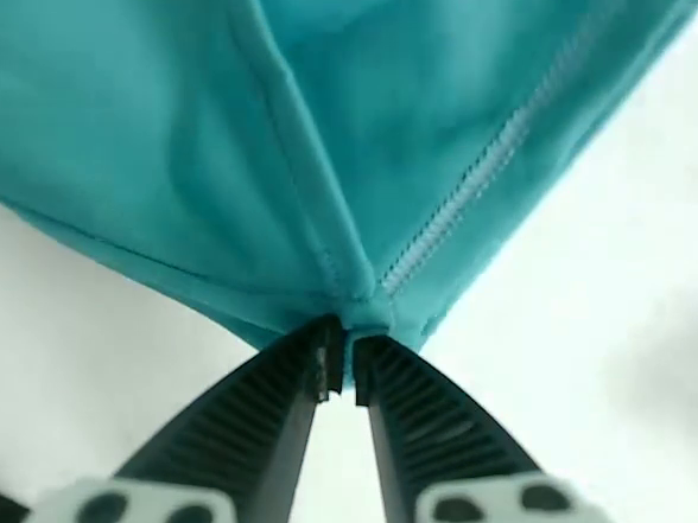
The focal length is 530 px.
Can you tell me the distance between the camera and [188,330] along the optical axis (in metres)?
0.201

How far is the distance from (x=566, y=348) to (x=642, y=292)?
0.032 meters

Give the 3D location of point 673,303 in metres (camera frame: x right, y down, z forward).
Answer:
(0.110, 0.014, 0.178)

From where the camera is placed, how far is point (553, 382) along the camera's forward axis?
0.198m

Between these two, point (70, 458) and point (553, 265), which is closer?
point (553, 265)

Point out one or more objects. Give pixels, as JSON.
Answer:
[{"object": "teal shirt", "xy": [337, 118]}]

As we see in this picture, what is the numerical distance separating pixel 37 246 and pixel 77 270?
15mm

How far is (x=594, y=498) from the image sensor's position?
0.225 metres

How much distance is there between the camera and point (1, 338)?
0.210 metres

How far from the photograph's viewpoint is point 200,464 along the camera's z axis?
86mm

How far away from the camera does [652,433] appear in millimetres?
206

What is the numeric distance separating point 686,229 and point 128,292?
189 mm

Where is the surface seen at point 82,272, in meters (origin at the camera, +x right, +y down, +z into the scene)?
(-0.093, 0.004, 0.193)

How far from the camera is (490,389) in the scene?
20.2 cm

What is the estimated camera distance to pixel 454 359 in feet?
0.646

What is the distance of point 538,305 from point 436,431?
0.341 feet

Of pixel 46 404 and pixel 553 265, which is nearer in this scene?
pixel 553 265

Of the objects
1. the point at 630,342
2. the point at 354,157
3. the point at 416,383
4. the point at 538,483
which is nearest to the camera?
the point at 538,483
